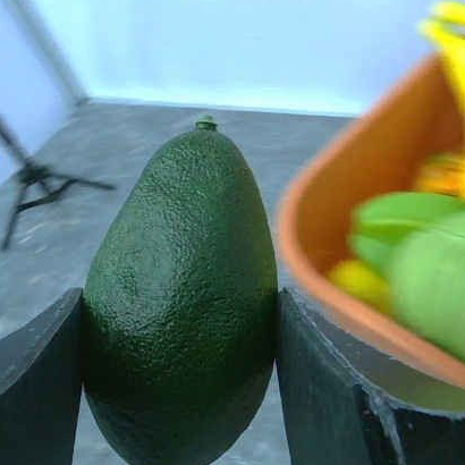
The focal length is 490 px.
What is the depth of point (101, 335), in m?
0.127
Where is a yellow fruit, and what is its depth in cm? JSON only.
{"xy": [354, 277], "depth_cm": 31.1}
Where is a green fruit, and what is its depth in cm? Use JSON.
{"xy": [180, 282], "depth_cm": 12.1}
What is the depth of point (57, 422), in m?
0.113
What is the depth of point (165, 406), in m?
0.123
